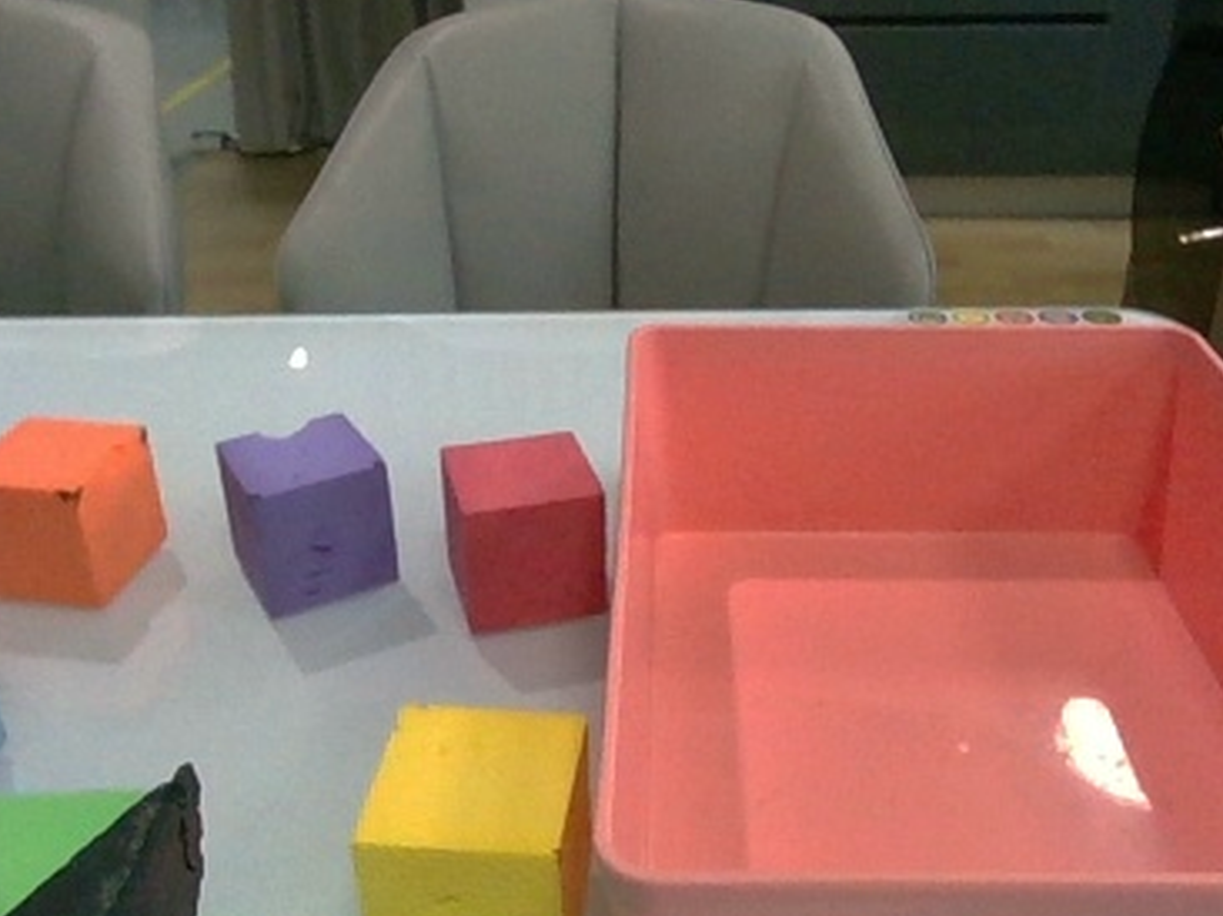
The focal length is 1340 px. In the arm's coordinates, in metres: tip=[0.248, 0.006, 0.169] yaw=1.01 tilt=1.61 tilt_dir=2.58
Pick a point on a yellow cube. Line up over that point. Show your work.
Yellow cube: pixel (472, 827)
Where the gripper would land: below the image
Gap right in the image ≈ -0.048 m
Gap up in the image ≈ 0.214 m
Image right, in the arm's axes = (cos(yaw), sin(yaw)) = (cos(1.01), sin(1.01)) = (0.532, 0.847)
Image up, in the arm's axes = (-sin(yaw), cos(yaw)) = (-0.847, 0.532)
Move = gap right * image right + gap up * image up = -0.048 * (0.532, 0.847) + 0.214 * (-0.847, 0.532) = (-0.207, 0.073) m
Goal = tip + move = (0.248, 0.006) + (-0.207, 0.073) = (0.041, 0.079) m
Length of the move = sqrt((-0.207)^2 + 0.073^2) = 0.219 m
Already lined up (within 0.02 m)? 0.219 >= 0.02, so no
